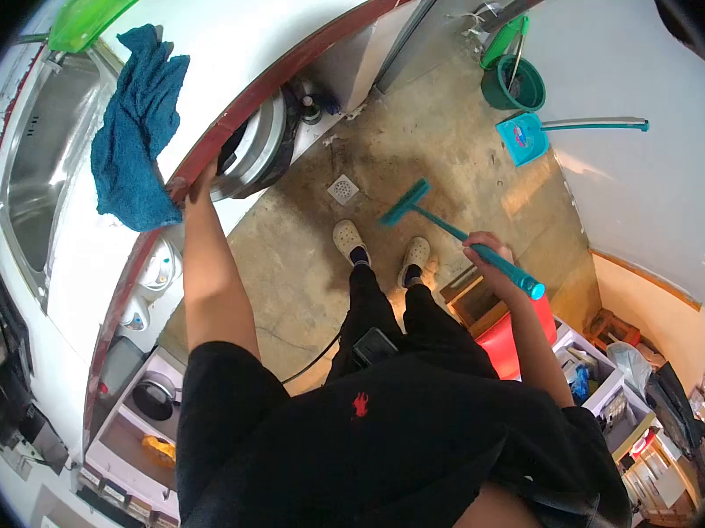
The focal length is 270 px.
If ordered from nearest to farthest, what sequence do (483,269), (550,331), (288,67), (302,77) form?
(288,67)
(483,269)
(550,331)
(302,77)

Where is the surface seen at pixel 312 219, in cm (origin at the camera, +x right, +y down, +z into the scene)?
(-17.2, -19.4, 115.1)

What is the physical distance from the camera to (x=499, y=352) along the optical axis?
2.425ft

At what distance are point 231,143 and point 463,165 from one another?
1.04 m

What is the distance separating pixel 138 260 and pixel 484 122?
141.8cm

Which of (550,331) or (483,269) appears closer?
(483,269)

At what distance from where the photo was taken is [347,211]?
1.15m

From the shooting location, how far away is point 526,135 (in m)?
1.09

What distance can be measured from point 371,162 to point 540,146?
96.4 cm

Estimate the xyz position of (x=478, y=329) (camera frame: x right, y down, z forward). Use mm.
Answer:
(480, 244, 930)

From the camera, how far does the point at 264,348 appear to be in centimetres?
136.7

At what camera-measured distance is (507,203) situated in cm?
121.4

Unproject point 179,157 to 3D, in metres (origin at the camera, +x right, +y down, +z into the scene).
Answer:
(-0.176, -0.112, 0.219)

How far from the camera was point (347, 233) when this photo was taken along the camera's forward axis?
3.741ft

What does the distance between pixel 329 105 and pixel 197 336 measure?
963 mm

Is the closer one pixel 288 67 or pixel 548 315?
pixel 288 67

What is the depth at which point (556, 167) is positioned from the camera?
3.927 ft

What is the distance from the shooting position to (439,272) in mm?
1292

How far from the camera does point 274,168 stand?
2.235 ft

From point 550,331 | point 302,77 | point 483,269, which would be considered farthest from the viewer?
point 302,77

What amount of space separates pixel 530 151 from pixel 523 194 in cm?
24.5

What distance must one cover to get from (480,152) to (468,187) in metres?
0.19

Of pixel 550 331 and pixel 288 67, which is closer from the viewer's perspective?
pixel 288 67
